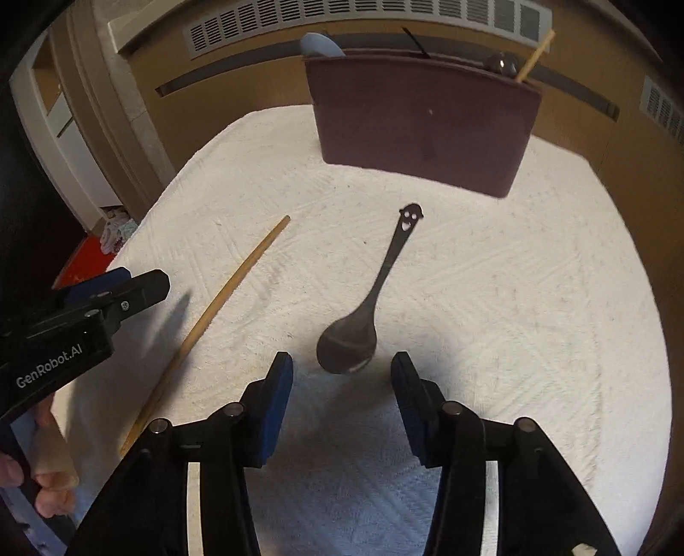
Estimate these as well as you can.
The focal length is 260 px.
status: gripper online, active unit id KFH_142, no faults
Prompt: How far into the scene is the white textured cloth at (534, 300), counting from the camera? Report lengths in cm. Tell me briefly.
Response: It's roughly 13.4 cm from the lens.

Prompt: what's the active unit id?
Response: KFH_142

Prompt: Tell me the distance from the camera to the maroon plastic utensil holder at (423, 128). Report lengths in cm. Tell me briefly.
Response: Looks like 16.7 cm.

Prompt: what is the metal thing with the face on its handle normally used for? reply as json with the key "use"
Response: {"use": "stirring or eating food"}

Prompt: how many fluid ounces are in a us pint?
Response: there are 16 us fluid ounces in a us pint.

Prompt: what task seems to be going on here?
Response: tidying utensils into a holder

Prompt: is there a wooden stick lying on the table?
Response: yes, there is

